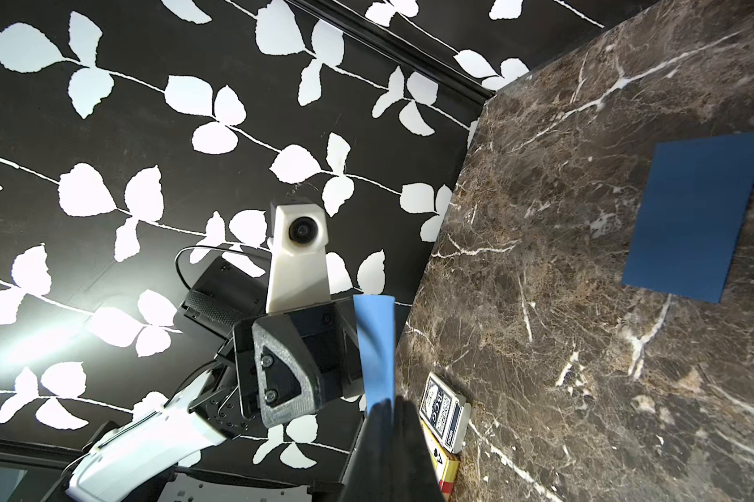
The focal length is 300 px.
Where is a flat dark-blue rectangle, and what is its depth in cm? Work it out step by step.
Location: (693, 219)
Edge pixels: (671, 293), (713, 136)
Span in pixels = √((713 − 671)² + (293 − 136)²) = 163 px
Physical span ≈ 12.0 cm
Distance = focal length × physical span / span in pixels = 300 × 12.0 / 163 = 22.1 cm
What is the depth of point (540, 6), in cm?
44.2
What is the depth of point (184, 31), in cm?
59.2
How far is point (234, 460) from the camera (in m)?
0.732
